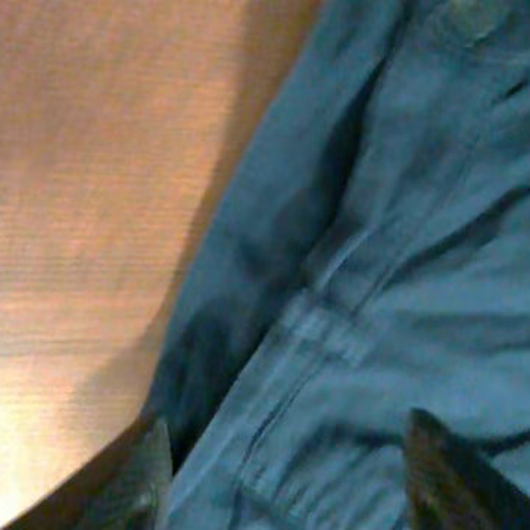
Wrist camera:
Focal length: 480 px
### How far is the blue fabric located at x=476, y=262 in front of your fingers, counting only the direction they point in mm?
83 mm

### Tell me whether the blue fabric located at x=476, y=262 sits left of the fingers. True or false?
False

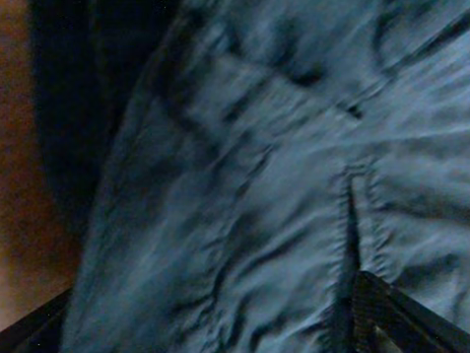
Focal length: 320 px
### How far is the garment located at x=321, y=103 in front of your fingers, counting only the direction they point in mm?
56 mm

### Tell me whether the garment located at x=321, y=103 sits left of the fingers. True or false?
False

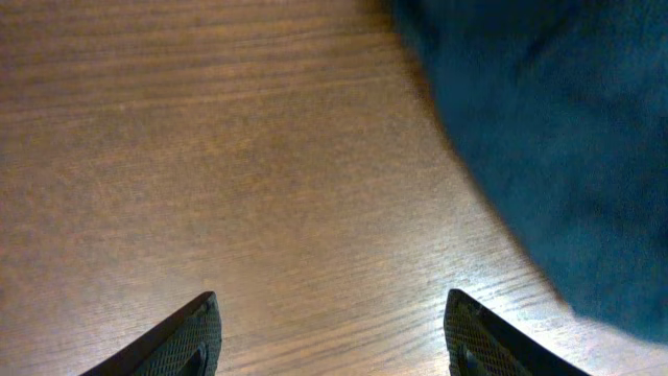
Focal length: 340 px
### How far is the blue fabric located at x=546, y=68 in front of your fingers, counting only the direction they point in mm?
117 mm

### Tell me whether the blue fabric sits left of the fingers. True or false?
False

